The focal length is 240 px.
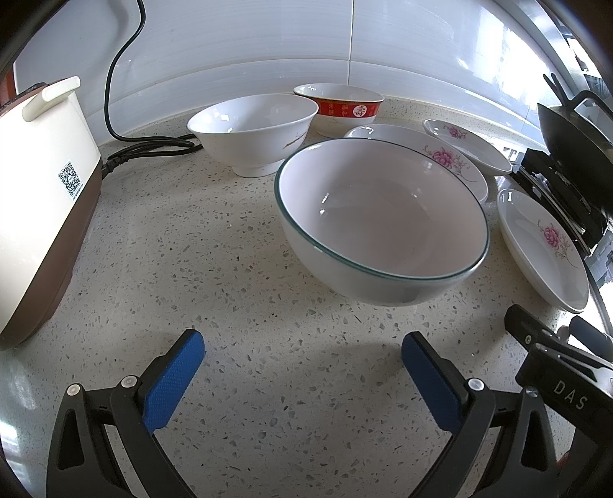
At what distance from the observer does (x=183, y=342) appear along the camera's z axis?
3.62 inches

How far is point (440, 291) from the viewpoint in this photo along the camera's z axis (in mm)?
80

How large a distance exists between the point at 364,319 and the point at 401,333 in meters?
0.023

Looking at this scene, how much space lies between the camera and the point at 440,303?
0.426 ft

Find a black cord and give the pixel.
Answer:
(107, 95)

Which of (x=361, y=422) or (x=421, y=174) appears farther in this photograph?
(x=421, y=174)

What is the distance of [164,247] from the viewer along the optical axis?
15.7cm

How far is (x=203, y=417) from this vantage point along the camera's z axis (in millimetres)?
92

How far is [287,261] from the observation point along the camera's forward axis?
0.149m

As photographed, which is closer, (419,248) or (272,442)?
(272,442)

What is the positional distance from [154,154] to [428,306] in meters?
0.324

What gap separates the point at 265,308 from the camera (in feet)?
0.424

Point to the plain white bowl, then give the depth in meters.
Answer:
(255, 130), 0.142 meters

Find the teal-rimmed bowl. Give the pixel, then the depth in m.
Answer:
(383, 215), 0.149 m

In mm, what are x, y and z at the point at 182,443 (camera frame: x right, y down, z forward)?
(-60, 90, 81)

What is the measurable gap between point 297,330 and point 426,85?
0.449m

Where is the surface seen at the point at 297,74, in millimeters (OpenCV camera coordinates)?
(-6, -270, 258)

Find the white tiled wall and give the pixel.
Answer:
(268,42)

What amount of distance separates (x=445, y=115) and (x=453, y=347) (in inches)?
17.57

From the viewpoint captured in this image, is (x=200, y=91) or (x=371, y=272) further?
(x=200, y=91)

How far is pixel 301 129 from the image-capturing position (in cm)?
16.2

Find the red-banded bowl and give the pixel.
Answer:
(339, 105)
